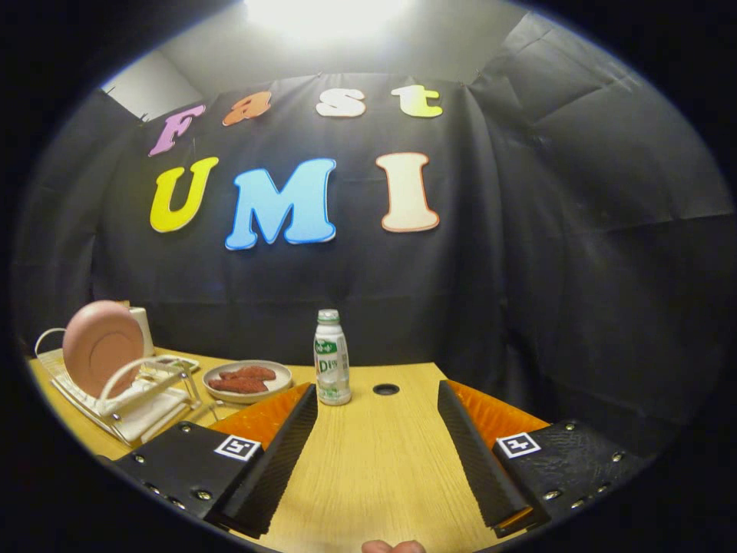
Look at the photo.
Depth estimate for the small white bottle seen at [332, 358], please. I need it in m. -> The distance from the camera to the small white bottle seen at [332, 358] is 0.403 m.
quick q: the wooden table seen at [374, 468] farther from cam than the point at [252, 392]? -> No
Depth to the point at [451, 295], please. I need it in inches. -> Relative to the camera, the point at [451, 295] sits at a depth of 26.9 in.
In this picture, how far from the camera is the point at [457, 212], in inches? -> The distance between the lens and the point at [457, 212] is 27.2 in.
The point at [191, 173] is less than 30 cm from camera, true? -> No
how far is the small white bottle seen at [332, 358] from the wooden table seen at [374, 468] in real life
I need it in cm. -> In the real scene, the wooden table seen at [374, 468] and the small white bottle seen at [332, 358] are separated by 22.3 cm, point to point.
